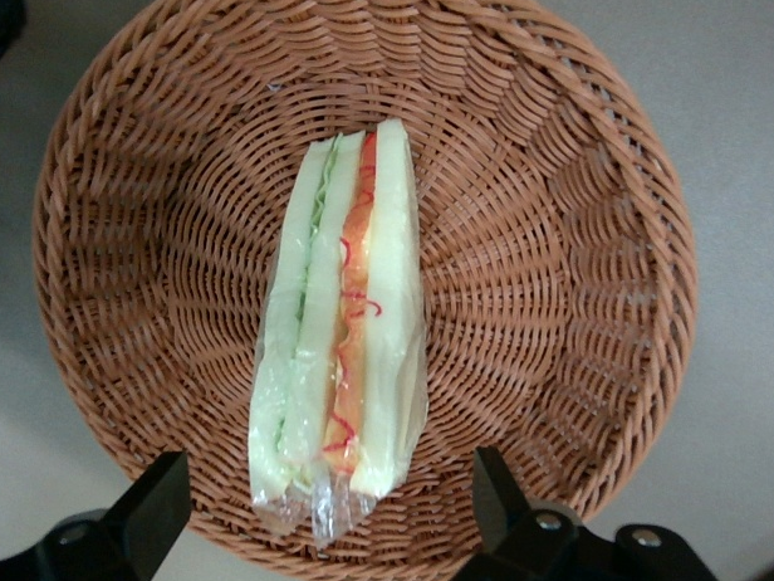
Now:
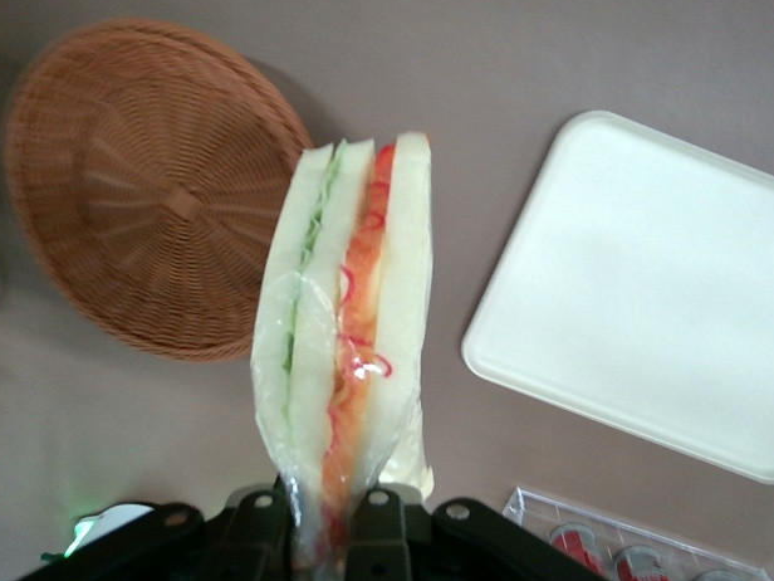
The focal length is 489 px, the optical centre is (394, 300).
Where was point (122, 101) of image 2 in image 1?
[310, 93]
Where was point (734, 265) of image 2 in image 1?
out of view
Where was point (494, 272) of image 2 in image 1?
out of view
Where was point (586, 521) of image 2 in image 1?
out of view
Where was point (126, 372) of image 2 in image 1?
hidden
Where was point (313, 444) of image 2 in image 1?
moved
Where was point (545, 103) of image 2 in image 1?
out of view
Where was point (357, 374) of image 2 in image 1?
moved
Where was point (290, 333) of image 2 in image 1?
moved
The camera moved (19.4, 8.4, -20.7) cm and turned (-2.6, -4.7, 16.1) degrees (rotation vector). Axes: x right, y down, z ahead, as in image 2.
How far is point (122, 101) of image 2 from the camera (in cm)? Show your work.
Same point in image 1: (310, 93)
Lens distortion: small
Corrected for the turn = (310, 93) rotated by (2.6, 4.7, -16.1) degrees = (292, 96)
Disparity in x = 292 - 122 = 170 px
Pixels from centre = 292 - 394 = -102 px
Depth = (focal length * move right - pixels from centre * move ahead) / disparity = (489 * 19.4 - (-102) * (-20.7)) / 170 = (9486.6 - 2111.4) / 170 = 7375.2 / 170 = 43.4 cm
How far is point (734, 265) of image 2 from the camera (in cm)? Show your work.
Same point in image 1: out of view, so can't triangulate
Depth: about 43.3 cm
